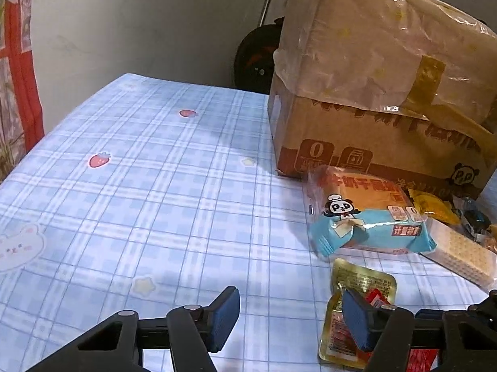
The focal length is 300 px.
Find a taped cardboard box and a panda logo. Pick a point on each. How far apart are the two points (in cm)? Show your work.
Taped cardboard box: at (391, 84), depth ≈ 24.9 cm
Panda logo: at (340, 207), depth ≈ 24.7 cm
Offset across the image ≈ 12.9 cm
Depth offset = 24.9 - 24.7 = 0.2 cm
Total distance = √(offset across the image² + depth offset²) = √(12.9² + 0.2²) = 12.9 cm
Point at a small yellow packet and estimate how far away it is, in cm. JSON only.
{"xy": [427, 204], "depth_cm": 32.3}
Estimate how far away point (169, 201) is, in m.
0.262
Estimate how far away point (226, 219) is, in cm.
26.1
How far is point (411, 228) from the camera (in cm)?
25.2
